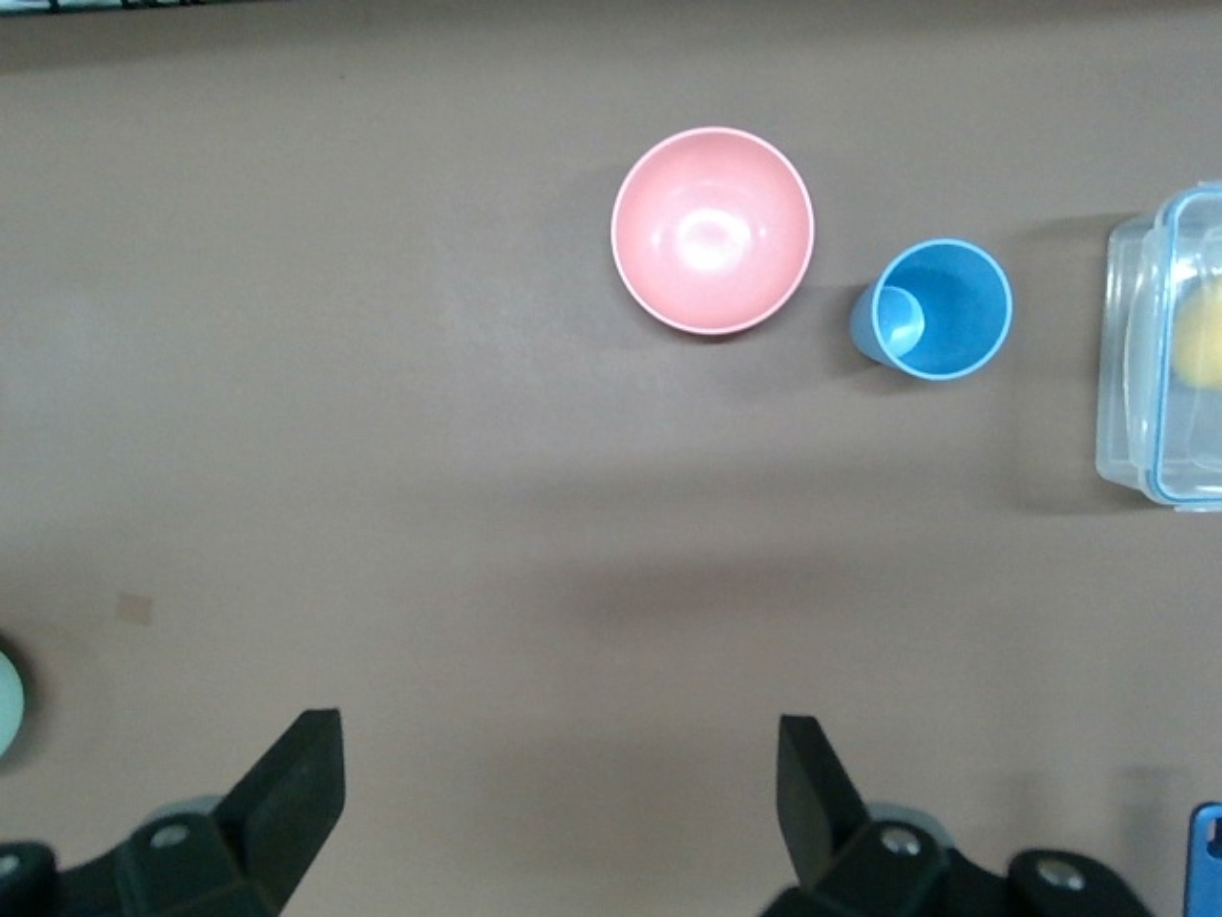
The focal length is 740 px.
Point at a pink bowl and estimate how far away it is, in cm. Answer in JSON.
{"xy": [715, 218], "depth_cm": 53.3}
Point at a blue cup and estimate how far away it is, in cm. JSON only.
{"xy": [930, 319], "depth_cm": 53.1}
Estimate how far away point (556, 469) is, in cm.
57.0
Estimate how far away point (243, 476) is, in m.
0.582
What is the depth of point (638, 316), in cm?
55.6
